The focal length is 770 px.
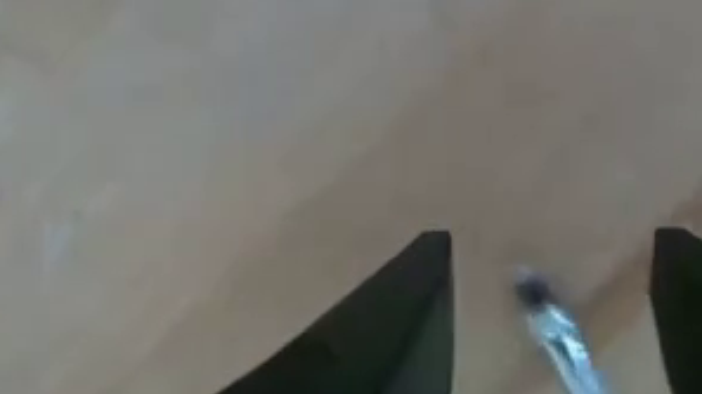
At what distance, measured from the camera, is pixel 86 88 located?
5.23 inches

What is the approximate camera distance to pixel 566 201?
0.123 m

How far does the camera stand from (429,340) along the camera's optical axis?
0.083 meters

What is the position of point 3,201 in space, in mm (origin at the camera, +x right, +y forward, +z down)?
(-57, 139, 0)

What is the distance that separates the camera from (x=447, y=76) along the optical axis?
0.122m

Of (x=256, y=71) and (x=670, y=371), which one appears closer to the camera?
(x=670, y=371)

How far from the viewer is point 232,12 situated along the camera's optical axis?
0.126 metres

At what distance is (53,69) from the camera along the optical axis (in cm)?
13.3

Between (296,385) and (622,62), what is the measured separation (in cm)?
7.9

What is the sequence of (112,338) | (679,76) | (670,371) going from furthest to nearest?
(112,338) > (679,76) > (670,371)

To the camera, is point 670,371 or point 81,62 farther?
point 81,62

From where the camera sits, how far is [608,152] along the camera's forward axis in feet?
0.394

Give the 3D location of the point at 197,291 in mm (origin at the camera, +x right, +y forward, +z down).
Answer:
(-25, 137, 16)

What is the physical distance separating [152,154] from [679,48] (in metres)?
0.088

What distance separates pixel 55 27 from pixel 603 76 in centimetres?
9.0

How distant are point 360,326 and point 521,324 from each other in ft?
0.193

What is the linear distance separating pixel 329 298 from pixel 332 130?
28mm

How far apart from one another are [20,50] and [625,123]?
0.100 m

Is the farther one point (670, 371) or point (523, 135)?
point (523, 135)

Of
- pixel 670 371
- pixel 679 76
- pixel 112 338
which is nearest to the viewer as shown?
pixel 670 371

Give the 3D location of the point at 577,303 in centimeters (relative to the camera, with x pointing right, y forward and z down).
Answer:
(3.8, 12.6, 1.8)

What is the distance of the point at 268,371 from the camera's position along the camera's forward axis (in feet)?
0.231

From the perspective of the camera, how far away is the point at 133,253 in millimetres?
137
